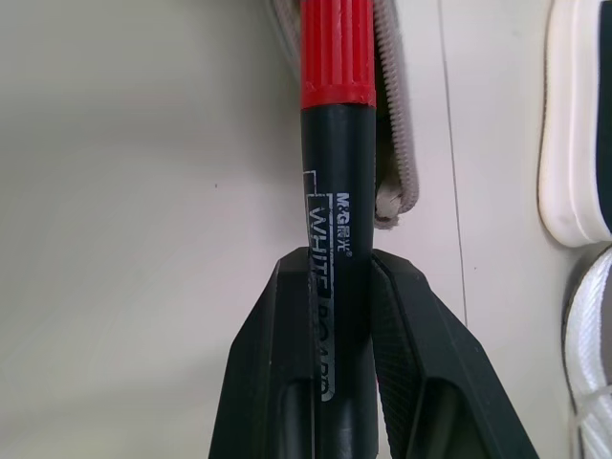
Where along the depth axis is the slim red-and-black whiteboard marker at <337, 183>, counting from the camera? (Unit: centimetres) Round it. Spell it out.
eight centimetres

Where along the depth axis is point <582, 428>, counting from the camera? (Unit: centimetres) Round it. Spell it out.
thirty-four centimetres

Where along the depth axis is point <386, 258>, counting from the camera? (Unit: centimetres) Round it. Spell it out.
nine centimetres

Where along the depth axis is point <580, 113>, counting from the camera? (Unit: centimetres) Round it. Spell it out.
twenty-nine centimetres

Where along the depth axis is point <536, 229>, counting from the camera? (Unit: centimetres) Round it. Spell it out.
thirty-two centimetres

